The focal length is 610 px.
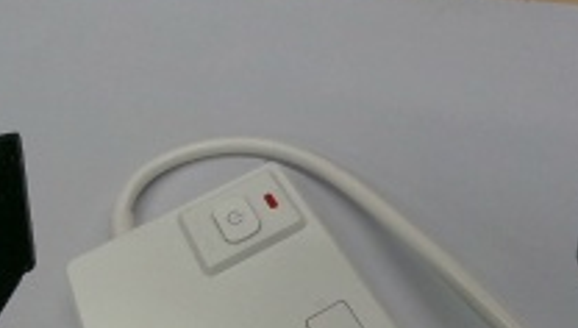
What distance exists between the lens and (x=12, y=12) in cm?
35.6

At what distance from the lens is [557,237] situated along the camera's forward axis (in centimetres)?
22.2

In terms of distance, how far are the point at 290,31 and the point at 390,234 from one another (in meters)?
0.130

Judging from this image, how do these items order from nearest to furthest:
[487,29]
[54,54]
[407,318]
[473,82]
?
[407,318] → [473,82] → [487,29] → [54,54]

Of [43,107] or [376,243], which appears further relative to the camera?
[43,107]

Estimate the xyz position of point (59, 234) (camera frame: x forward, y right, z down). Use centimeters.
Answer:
(24.6, -9.5, 2.9)

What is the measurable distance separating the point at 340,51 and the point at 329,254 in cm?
13.0

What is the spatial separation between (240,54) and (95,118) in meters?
0.079

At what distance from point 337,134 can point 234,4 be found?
11.6cm

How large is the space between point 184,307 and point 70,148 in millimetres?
120

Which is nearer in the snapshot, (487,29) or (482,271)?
(482,271)

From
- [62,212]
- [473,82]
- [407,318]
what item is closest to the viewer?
[407,318]

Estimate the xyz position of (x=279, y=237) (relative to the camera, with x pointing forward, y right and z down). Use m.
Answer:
(0.205, -0.004, 0.024)

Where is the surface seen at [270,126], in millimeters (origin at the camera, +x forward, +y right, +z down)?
(271, -8, -17)

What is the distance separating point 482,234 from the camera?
22.6 cm

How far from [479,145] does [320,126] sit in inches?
2.60

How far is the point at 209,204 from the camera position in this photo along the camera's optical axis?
216mm

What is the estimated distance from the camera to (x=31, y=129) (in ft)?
0.947

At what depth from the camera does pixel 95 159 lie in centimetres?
27.0

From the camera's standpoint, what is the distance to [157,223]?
0.215 meters

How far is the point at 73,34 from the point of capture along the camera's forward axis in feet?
1.096

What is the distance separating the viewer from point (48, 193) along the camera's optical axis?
0.262 meters
